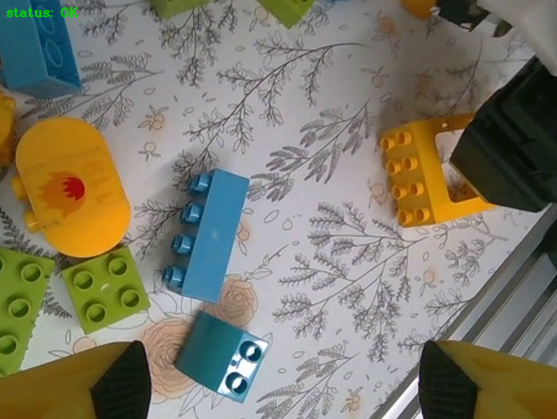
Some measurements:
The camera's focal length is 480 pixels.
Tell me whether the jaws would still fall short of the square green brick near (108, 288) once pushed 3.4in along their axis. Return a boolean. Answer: True
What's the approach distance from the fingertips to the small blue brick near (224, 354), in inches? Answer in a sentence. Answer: The along-axis distance from the fingertips to the small blue brick near (224, 354) works out to 4.1in.
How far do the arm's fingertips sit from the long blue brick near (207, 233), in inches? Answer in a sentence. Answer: The long blue brick near (207, 233) sits 5.6in from the gripper's fingertips.
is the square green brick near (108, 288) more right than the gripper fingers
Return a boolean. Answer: False
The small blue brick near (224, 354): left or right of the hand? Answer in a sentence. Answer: To line up with the small blue brick near (224, 354), the gripper must shift left.
